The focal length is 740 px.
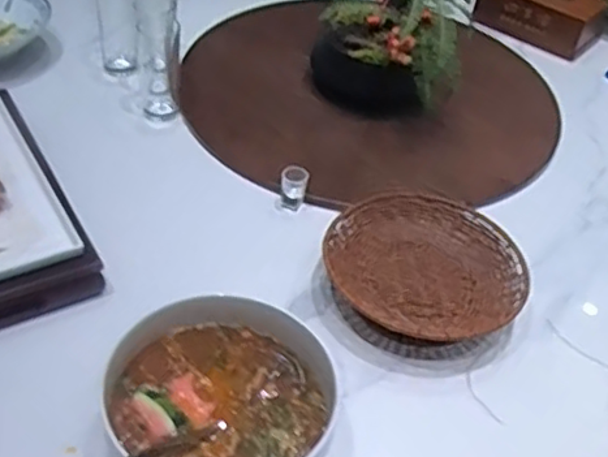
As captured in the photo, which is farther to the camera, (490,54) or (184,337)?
(490,54)

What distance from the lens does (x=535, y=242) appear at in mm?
1035

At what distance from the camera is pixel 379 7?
46.25 inches

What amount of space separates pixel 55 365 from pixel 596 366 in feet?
2.107

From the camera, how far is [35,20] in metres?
1.259

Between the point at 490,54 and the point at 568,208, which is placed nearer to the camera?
the point at 568,208

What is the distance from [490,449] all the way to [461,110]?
0.610m

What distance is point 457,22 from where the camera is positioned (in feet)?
3.412

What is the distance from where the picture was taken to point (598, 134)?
4.086 ft

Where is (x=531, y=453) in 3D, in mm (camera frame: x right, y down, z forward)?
(245, 243, 808)

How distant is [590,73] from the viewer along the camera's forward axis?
1.402m

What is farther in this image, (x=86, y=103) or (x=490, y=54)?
(x=490, y=54)

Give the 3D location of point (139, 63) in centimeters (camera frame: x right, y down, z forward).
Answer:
(-27.2, -27.3, 122.8)

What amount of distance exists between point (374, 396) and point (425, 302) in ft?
0.462

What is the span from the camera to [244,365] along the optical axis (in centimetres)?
78.3

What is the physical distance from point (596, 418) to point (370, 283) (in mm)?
295

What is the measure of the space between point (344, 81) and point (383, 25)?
0.386 feet

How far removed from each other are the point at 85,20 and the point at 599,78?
3.044 feet

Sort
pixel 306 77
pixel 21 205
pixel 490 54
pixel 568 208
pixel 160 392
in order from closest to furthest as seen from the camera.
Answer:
pixel 160 392 < pixel 21 205 < pixel 568 208 < pixel 306 77 < pixel 490 54

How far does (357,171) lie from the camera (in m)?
1.139

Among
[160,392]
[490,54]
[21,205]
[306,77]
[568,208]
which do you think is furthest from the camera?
[490,54]

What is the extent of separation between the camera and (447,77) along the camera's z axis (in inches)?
44.25

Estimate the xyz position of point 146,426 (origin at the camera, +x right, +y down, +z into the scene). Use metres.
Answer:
(-0.153, 0.193, 0.711)
